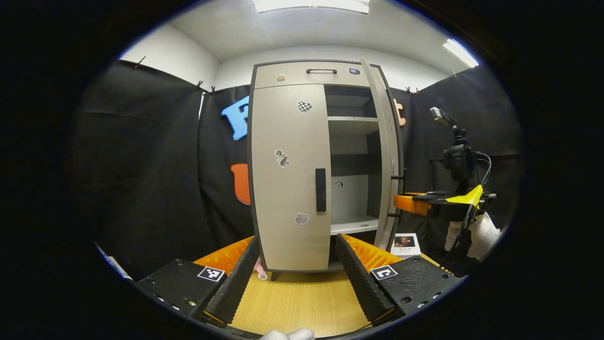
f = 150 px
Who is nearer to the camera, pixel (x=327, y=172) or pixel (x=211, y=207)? pixel (x=327, y=172)
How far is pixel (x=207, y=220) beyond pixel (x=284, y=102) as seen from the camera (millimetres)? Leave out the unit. 461
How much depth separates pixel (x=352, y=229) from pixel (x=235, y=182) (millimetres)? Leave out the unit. 453
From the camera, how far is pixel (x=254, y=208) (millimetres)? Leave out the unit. 488
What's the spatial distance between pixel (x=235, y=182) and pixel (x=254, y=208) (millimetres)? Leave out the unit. 555
